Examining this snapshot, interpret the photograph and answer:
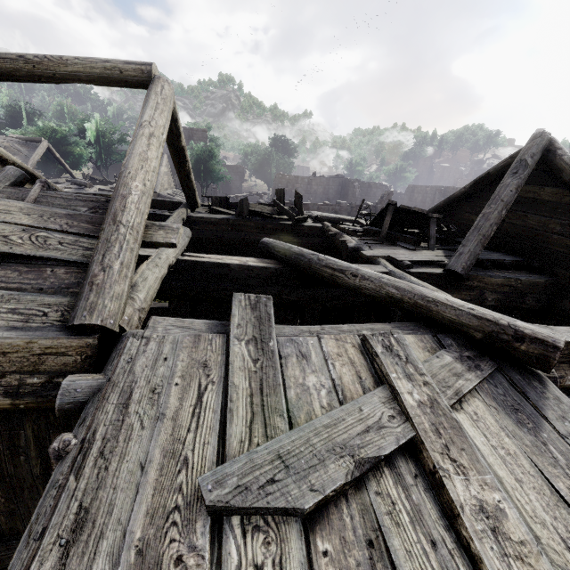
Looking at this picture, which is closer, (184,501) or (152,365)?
(184,501)

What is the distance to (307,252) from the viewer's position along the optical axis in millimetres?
5273

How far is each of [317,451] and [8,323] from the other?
3175mm

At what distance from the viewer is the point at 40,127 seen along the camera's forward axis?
1110 inches

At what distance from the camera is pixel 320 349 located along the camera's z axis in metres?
3.10

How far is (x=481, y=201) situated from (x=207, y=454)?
10.6 metres

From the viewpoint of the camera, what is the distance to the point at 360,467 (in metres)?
2.04

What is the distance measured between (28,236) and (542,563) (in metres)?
5.43

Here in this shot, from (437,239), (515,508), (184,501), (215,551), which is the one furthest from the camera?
(437,239)

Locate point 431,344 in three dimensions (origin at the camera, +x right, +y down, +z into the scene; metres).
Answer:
(1.77, 0.72, 3.44)

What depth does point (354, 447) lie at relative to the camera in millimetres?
2133

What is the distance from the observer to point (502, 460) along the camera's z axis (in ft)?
7.66

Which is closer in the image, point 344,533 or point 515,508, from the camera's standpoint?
point 344,533

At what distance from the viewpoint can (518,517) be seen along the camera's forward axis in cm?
194

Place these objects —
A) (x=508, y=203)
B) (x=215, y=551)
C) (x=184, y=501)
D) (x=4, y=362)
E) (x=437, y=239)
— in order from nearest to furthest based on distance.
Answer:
(x=215, y=551), (x=184, y=501), (x=4, y=362), (x=508, y=203), (x=437, y=239)

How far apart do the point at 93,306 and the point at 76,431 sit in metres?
1.17

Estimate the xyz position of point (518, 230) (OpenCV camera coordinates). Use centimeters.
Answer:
(648, -152, 789)

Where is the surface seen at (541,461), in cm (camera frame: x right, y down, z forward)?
(213, 147, 237)

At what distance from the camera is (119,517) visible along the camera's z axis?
171 cm

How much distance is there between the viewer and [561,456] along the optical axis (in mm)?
2447

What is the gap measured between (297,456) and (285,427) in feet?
0.77

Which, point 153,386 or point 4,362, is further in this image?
point 4,362

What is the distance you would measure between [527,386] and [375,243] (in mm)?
5266
